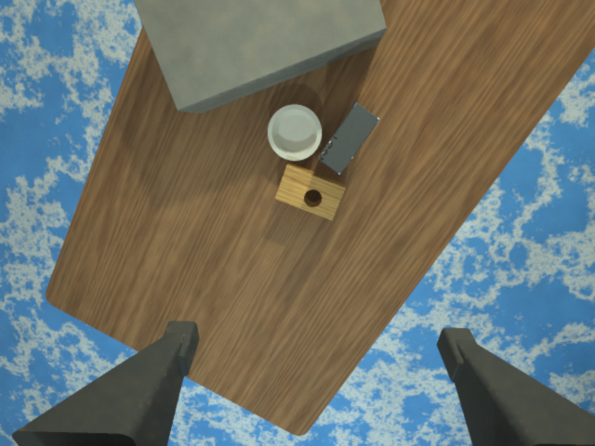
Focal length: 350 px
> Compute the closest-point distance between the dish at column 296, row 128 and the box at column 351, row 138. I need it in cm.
0.7 cm.
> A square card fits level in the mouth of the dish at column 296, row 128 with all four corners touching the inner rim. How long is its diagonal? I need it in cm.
5.0 cm.
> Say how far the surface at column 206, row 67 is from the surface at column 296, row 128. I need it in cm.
11.3 cm.
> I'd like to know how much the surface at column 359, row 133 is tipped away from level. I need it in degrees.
0 degrees.
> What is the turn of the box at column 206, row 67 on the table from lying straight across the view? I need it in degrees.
19 degrees.
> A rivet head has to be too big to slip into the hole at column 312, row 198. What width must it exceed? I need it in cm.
2.0 cm.
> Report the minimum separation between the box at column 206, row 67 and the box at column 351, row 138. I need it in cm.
5.1 cm.
